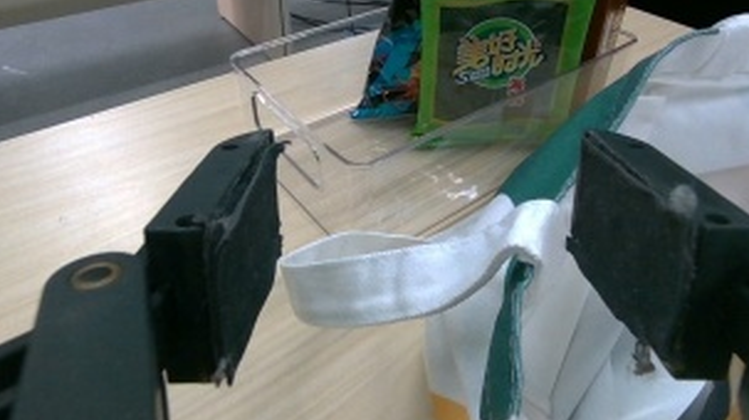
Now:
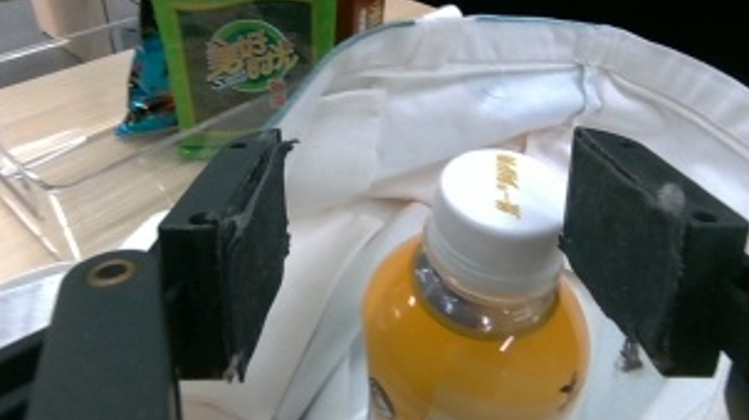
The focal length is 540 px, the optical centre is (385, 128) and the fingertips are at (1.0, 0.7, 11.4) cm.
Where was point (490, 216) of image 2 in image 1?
out of view
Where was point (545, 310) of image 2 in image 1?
out of view
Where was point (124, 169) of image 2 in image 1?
[405, 153]
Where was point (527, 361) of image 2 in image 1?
out of view
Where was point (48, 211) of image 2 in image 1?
[338, 185]
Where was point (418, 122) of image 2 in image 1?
[691, 132]
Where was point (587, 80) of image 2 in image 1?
out of view
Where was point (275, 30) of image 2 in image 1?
[527, 30]
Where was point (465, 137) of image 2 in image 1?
[738, 151]
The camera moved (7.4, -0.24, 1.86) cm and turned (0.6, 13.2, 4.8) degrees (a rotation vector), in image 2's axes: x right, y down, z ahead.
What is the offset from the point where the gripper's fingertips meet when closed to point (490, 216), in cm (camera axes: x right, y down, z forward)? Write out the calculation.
Same point in image 1: out of view, so can't triangulate
Estimated depth ~ 11.5 cm
Right of the camera = (x - centre x) * depth / focal length = (490 - 385) * 11.5 / 540 = 2.2 cm
Down from the camera = (y - centre y) * depth / focal length = (216 - 128) * 11.5 / 540 = 1.9 cm
Offset = (right, down, depth) - fingertips = (2.2, 1.9, 11.5) - (1.0, 0.7, 11.4) = (1.2, 1.2, 0.1) cm
Between the fingers? maybe
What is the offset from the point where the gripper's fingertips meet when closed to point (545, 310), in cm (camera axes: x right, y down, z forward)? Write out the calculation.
Same point in image 1: out of view, so can't triangulate
Estimated depth ~ 12.8 cm
Right of the camera = (x - centre x) * depth / focal length = (545 - 385) * 12.8 / 540 = 3.8 cm
Down from the camera = (y - centre y) * depth / focal length = (310 - 128) * 12.8 / 540 = 4.3 cm
Offset = (right, down, depth) - fingertips = (3.8, 4.3, 12.8) - (1.0, 0.7, 11.4) = (2.8, 3.6, 1.4) cm
Between the fingers? no
